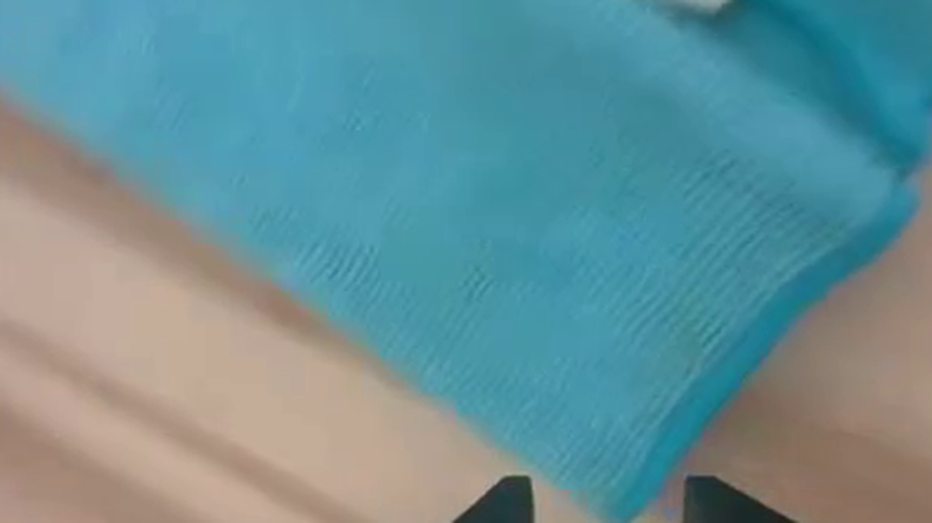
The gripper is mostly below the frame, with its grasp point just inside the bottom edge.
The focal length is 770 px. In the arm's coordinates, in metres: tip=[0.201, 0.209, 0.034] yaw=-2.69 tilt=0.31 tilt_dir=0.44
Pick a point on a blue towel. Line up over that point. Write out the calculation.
Blue towel: at (557, 176)
Going straight down, the gripper lands at: (655, 399)
Gap right in the image ≈ -0.021 m
Gap up in the image ≈ 0.039 m
Image right, in the arm's axes = (cos(yaw), sin(yaw)) = (cos(-2.69), sin(-2.69)) = (-0.900, -0.436)
Image up, in the arm's axes = (-sin(yaw), cos(yaw)) = (0.436, -0.900)
Move = gap right * image right + gap up * image up = -0.021 * (-0.900, -0.436) + 0.039 * (0.436, -0.900) = (0.036, -0.026) m
Goal = tip + move = (0.201, 0.209) + (0.036, -0.026) = (0.237, 0.183) m
Length of the move = sqrt(0.036^2 + (-0.026)^2) = 0.044 m
Lined up to begin with (within 0.02 m)? 0.044 >= 0.02, so no
